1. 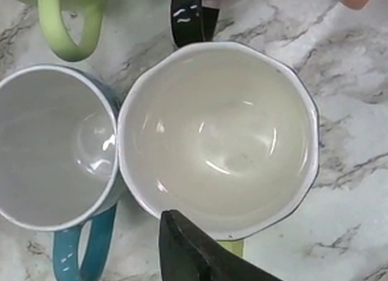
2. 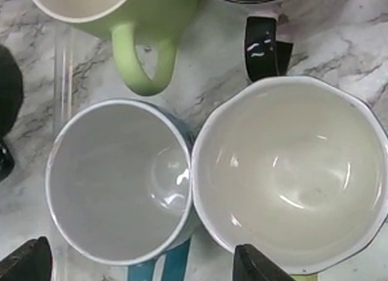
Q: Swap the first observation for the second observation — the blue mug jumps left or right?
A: right
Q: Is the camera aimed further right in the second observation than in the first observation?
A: no
